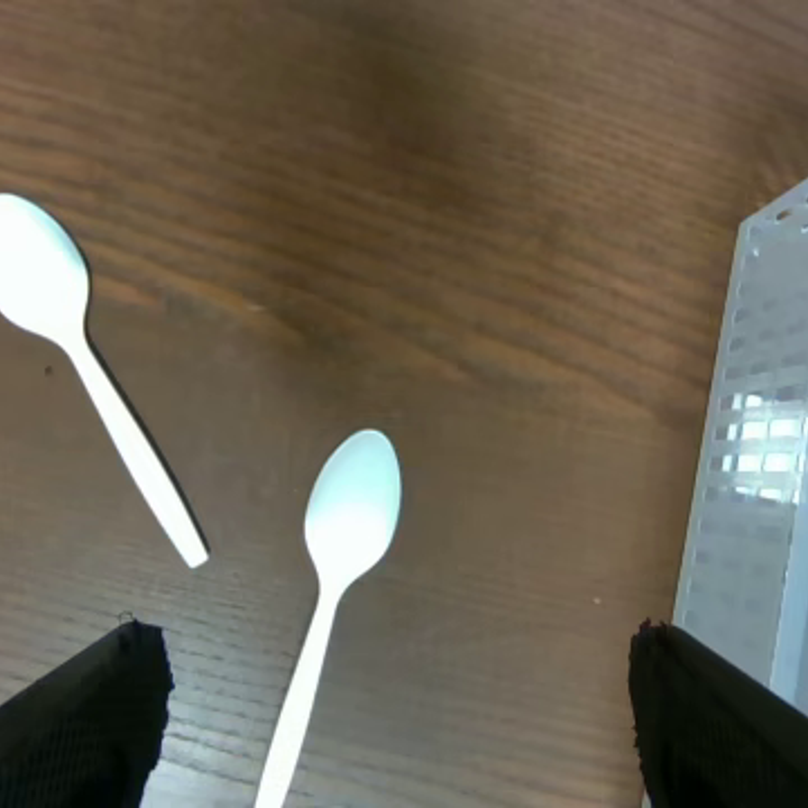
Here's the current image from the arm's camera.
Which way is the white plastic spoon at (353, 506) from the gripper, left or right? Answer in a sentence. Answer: The lateral correction needed for the white plastic spoon at (353, 506) is to the left.
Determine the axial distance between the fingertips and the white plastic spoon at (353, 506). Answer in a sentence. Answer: The forward offset of the white plastic spoon at (353, 506) from the gripper's fingertips along the gripper's axis is 7.2 inches.
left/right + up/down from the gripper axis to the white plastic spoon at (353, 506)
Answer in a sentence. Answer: The in-plane displacement from the gripper axis to the white plastic spoon at (353, 506) amounts to 0.6 inches to the left and 3.9 inches down.
